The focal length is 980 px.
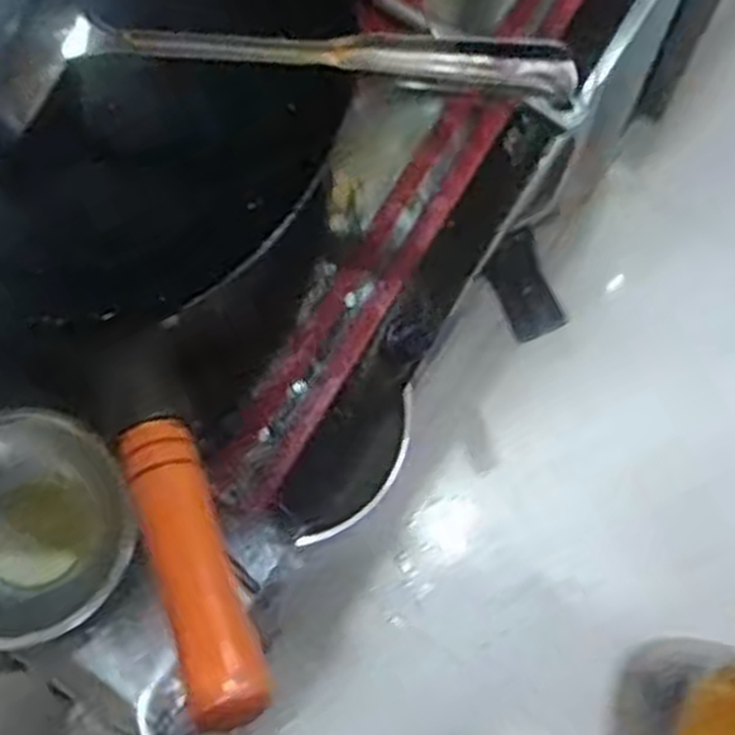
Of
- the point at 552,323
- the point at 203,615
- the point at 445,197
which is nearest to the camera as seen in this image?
the point at 203,615

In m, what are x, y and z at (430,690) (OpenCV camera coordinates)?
(0.090, 0.457, 1.368)

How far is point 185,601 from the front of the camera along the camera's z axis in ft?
1.298

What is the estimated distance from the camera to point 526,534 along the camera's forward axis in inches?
59.49

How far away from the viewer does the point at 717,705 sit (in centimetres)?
76.8

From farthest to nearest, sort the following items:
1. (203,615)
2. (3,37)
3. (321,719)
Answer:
(321,719), (3,37), (203,615)

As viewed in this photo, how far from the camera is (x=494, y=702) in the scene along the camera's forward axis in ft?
4.411

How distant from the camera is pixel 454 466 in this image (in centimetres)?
151.8

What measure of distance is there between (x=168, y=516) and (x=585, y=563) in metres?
1.191

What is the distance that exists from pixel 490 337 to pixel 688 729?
0.849 meters

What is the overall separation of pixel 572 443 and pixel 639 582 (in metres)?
0.233

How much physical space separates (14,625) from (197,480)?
0.292 metres

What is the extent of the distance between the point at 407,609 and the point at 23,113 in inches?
39.83

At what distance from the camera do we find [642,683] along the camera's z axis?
0.784 meters

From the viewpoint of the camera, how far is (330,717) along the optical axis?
138.9 centimetres

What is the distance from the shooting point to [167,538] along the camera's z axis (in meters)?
0.408

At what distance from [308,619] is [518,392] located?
1.570 ft

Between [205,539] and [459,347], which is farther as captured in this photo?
[459,347]

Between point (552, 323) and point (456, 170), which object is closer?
point (456, 170)

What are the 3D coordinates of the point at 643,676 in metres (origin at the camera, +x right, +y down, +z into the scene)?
(0.223, 0.250, 0.786)

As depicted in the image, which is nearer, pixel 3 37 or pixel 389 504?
pixel 3 37

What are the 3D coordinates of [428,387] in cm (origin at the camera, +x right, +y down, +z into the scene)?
(9.5, 3.2, 153.3)

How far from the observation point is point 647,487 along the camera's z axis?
4.966 ft
